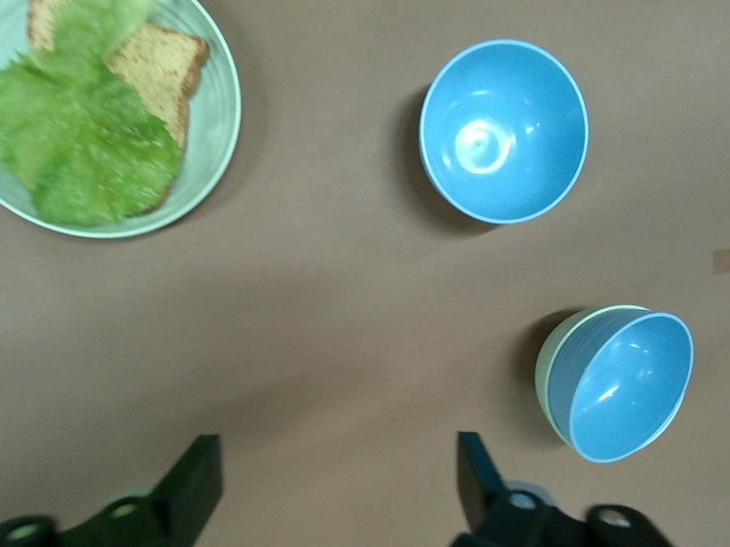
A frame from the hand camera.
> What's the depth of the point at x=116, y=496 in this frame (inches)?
14.5
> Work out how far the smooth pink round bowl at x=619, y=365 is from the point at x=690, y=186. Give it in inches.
Smooth pink round bowl not visible.
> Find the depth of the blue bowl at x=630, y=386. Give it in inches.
15.7
